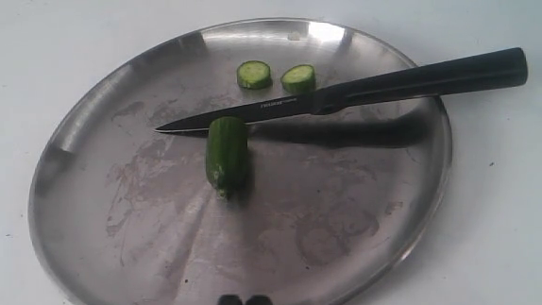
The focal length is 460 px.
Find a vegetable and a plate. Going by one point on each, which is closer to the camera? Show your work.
Vegetable: at (228, 154), depth ≈ 26.6 cm
Plate: at (80, 160), depth ≈ 31.5 cm
Compare the depths: 26.6 < 31.5
Closer: vegetable
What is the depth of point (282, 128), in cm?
29.5
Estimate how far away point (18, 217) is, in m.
0.30
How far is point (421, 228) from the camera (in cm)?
23.0
